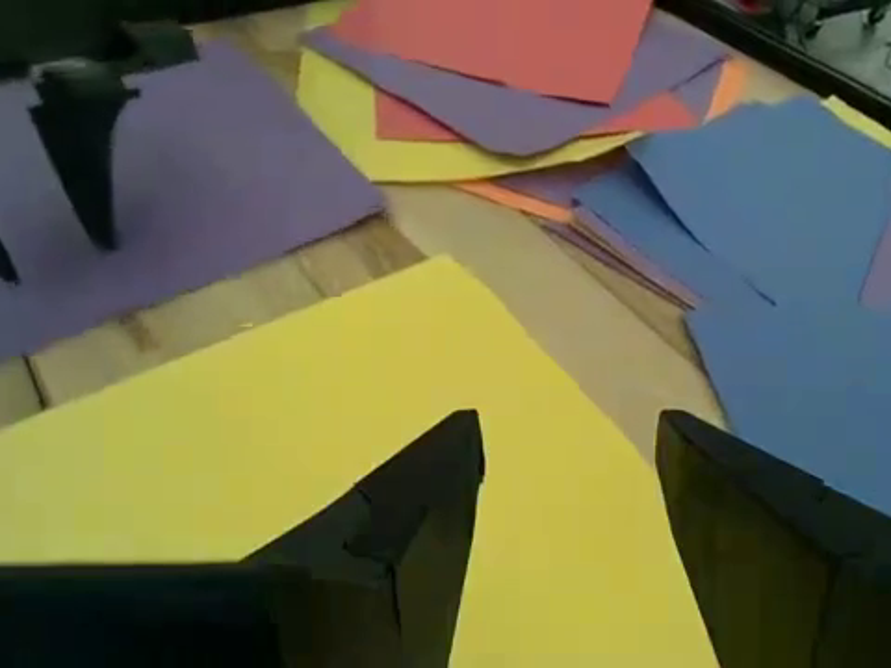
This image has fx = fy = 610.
Aligning the claw with the yellow single sheet at (281, 446) in the gripper's own frame takes 4.2 in left and 2.9 in down.
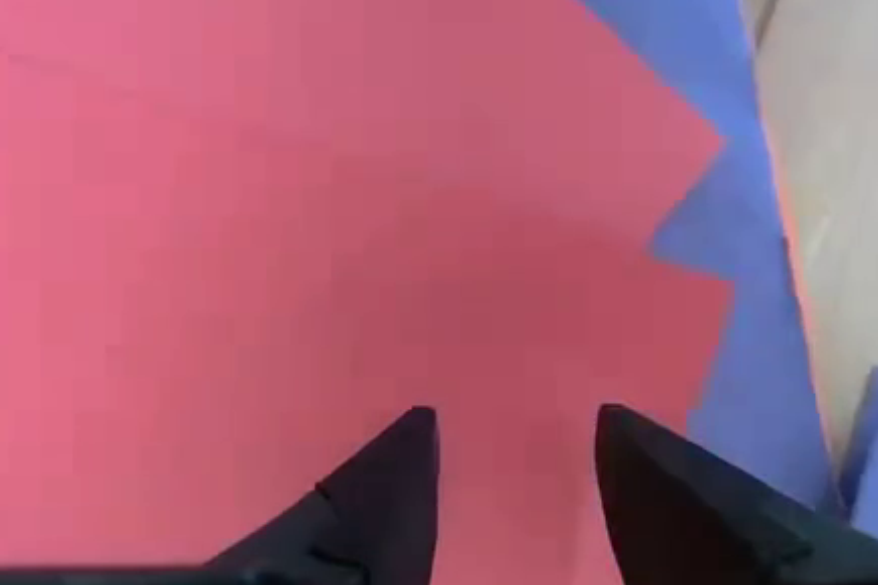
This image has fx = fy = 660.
Aligning the claw with the purple sheet at (723, 220) in the gripper's own frame takes 1.7 in right and 1.2 in up.
